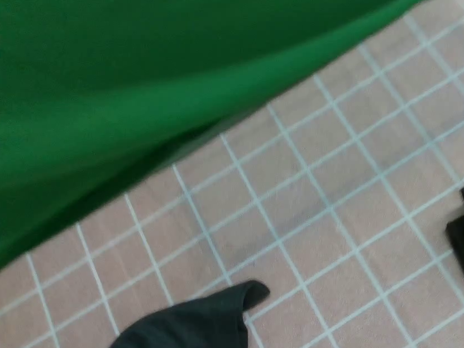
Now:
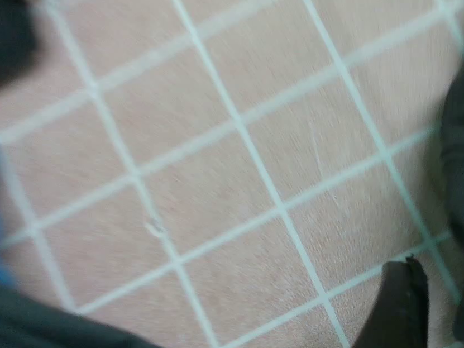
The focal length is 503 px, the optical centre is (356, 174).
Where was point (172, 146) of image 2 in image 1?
out of view
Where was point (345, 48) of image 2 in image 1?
[418, 331]
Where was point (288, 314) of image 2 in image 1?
out of view
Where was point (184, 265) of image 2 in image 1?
out of view
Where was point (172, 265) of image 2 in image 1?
out of view
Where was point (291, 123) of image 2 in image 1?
out of view
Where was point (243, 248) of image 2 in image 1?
out of view
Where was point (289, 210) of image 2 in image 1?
out of view
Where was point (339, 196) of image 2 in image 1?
out of view
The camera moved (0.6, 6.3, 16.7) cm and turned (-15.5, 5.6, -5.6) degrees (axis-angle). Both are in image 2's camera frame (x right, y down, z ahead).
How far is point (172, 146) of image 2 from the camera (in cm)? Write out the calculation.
Same point in image 1: out of view, so can't triangulate
Depth by eye ≈ 20.3 cm
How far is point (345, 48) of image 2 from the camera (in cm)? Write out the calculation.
Same point in image 1: (418, 331)
Lens distortion: small
Corrected for the turn = (418, 331) rotated by (15.5, -5.6, 5.6) degrees = (358, 192)
Parallax in y = 192 - 48 = 144 px
Pixels from centre = 192 - 174 = 18 px
Depth = (focal length × move down - pixels from centre × move ahead) / parallax = (503 × 6.3 - 18 × 16.7) / 144 = (3168.9 - 300.6) / 144 = 2868.3 / 144 = 19.9 cm
